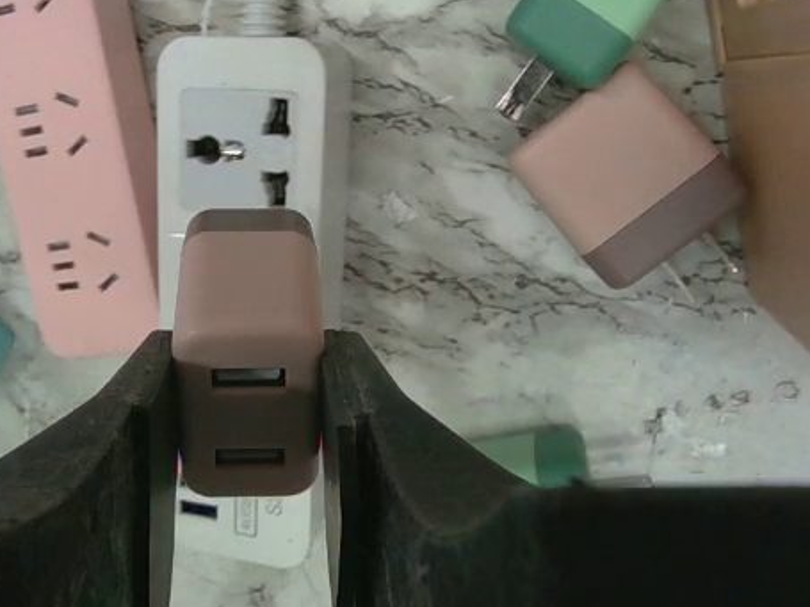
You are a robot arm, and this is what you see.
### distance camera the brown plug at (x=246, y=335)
12.9 cm.

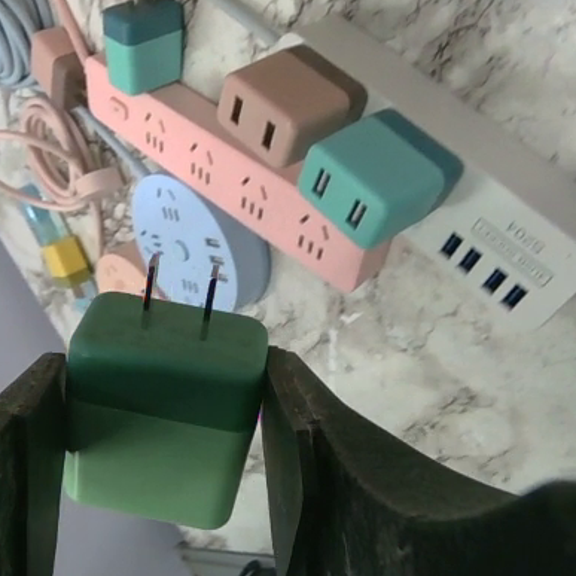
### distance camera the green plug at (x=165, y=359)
12.7 cm.

